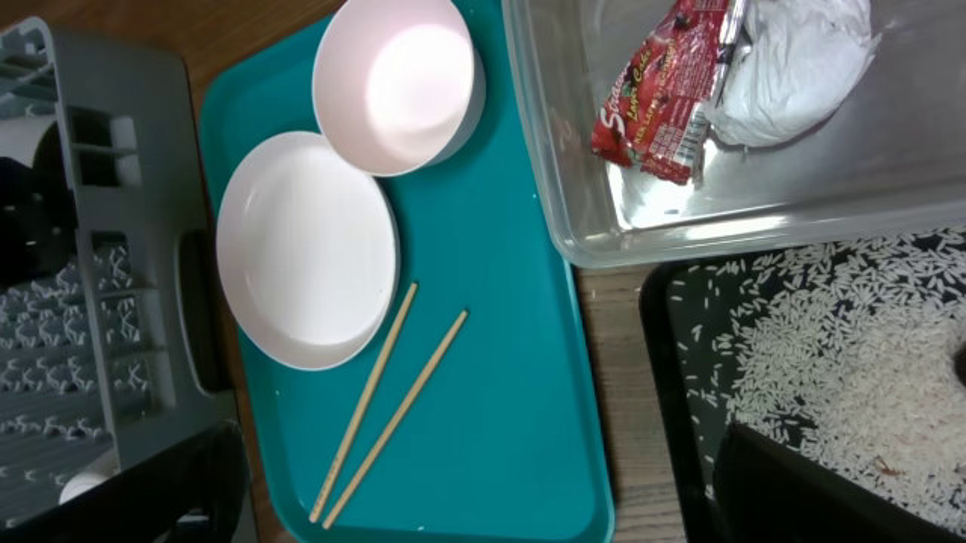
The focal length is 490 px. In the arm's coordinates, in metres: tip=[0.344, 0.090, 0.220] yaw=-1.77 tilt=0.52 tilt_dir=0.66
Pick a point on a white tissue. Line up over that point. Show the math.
White tissue: pixel (793, 77)
Where the gripper would land: (628, 293)
Offset right in the image ≈ 0.075 m
Offset up in the image ≈ 0.110 m
Image right, in the arm's axes = (cos(yaw), sin(yaw)) = (cos(-1.77), sin(-1.77)) = (-0.198, -0.980)
Image up, in the arm's axes = (-sin(yaw), cos(yaw)) = (0.980, -0.198)
Move = offset right × image right + offset up × image up = 0.075 × (-0.198, -0.980) + 0.110 × (0.980, -0.198) = (0.093, -0.095) m
Goal = tip + move = (0.344, 0.090) + (0.093, -0.095) = (0.437, -0.005) m
Distance to move = √(0.093² + (-0.095)²) = 0.133 m
Lined up before moving (within 0.02 m)? 0.133 ≥ 0.02, so no
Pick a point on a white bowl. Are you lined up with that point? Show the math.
White bowl: pixel (397, 76)
Where the gripper would land: (628, 293)
Offset right in the image ≈ -0.160 m
Offset up in the image ≈ 0.145 m
Image right, in the arm's axes = (cos(yaw), sin(yaw)) = (cos(-1.77), sin(-1.77)) = (-0.198, -0.980)
Image up, in the arm's axes = (-sin(yaw), cos(yaw)) = (0.980, -0.198)
Move = offset right × image right + offset up × image up = -0.160 × (-0.198, -0.980) + 0.145 × (0.980, -0.198) = (0.174, 0.128) m
Goal = tip + move = (0.344, 0.090) + (0.174, 0.128) = (0.518, 0.218) m
Distance to move = √(0.174² + 0.128²) = 0.216 m
Lined up (within 0.02 m)? 0.216 ≥ 0.02, so no
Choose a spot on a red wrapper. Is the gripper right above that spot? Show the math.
Red wrapper: pixel (652, 125)
Where the gripper would land: (628, 293)
Offset right in the image ≈ 0.012 m
Offset up in the image ≈ 0.096 m
Image right, in the arm's axes = (cos(yaw), sin(yaw)) = (cos(-1.77), sin(-1.77)) = (-0.198, -0.980)
Image up, in the arm's axes = (-sin(yaw), cos(yaw)) = (0.980, -0.198)
Move = offset right × image right + offset up × image up = 0.012 × (-0.198, -0.980) + 0.096 × (0.980, -0.198) = (0.092, -0.031) m
Goal = tip + move = (0.344, 0.090) + (0.092, -0.031) = (0.436, 0.059) m
Distance to move = √(0.092² + (-0.031)²) = 0.097 m
Lined up (within 0.02 m)? 0.097 ≥ 0.02, so no
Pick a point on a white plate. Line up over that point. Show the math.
White plate: pixel (307, 243)
Where the gripper would land: (628, 293)
Offset right in the image ≈ -0.259 m
Offset up in the image ≈ 0.025 m
Image right, in the arm's axes = (cos(yaw), sin(yaw)) = (cos(-1.77), sin(-1.77)) = (-0.198, -0.980)
Image up, in the arm's axes = (-sin(yaw), cos(yaw)) = (0.980, -0.198)
Move = offset right × image right + offset up × image up = -0.259 × (-0.198, -0.980) + 0.025 × (0.980, -0.198) = (0.076, 0.249) m
Goal = tip + move = (0.344, 0.090) + (0.076, 0.249) = (0.420, 0.339) m
Distance to move = √(0.076² + 0.249²) = 0.260 m
Lined up before moving (within 0.02 m)? 0.260 ≥ 0.02, so no
